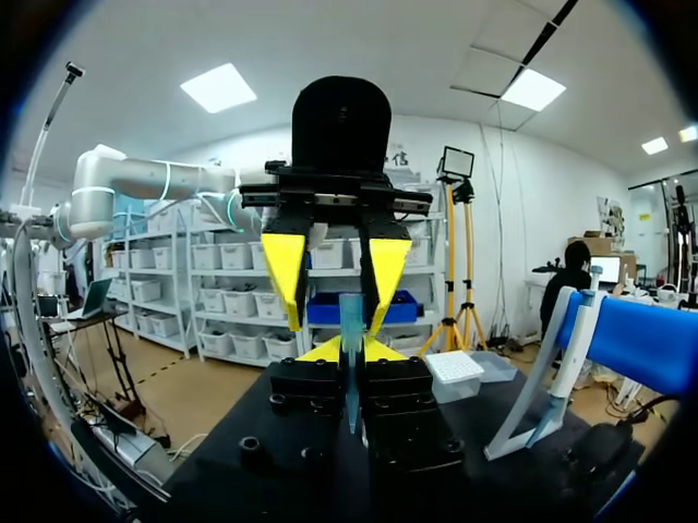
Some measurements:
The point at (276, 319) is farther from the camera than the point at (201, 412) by 0.71 m.
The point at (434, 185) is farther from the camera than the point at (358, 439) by 1.38 m.
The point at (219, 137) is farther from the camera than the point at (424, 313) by 0.57 m.
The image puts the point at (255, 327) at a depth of 2.05 m.
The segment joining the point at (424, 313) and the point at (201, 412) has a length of 1.94 m.
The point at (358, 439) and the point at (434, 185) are 1.74 m apart.
